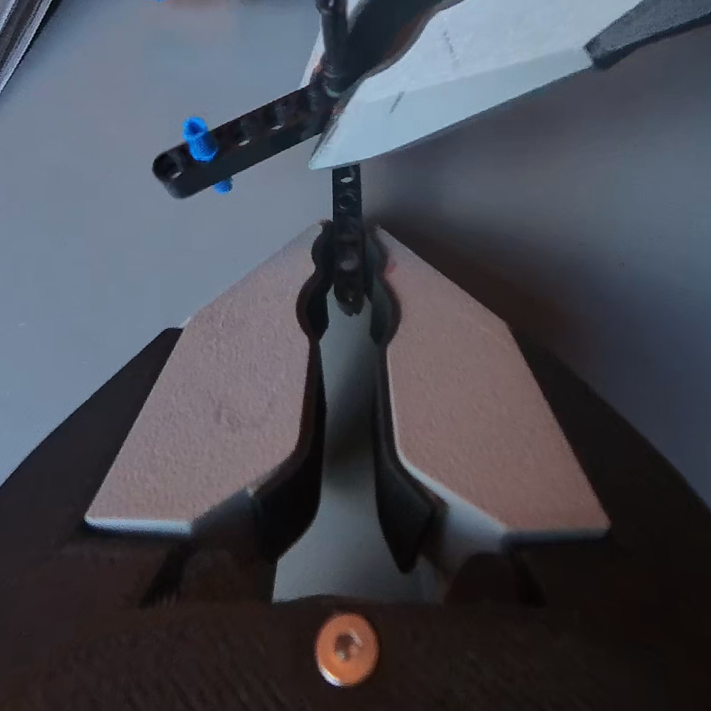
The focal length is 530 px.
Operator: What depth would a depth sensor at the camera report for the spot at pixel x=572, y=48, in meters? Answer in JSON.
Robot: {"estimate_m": 0.083}
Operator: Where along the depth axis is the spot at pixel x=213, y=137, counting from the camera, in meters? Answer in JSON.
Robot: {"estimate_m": 0.104}
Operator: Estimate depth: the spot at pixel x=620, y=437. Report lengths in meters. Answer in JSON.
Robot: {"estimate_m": 0.078}
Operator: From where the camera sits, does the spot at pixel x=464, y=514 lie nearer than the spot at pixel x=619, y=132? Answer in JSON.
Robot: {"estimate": true}
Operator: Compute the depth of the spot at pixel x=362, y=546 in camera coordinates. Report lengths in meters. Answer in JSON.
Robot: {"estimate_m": 0.146}
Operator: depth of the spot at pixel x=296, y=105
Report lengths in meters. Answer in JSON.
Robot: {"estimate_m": 0.108}
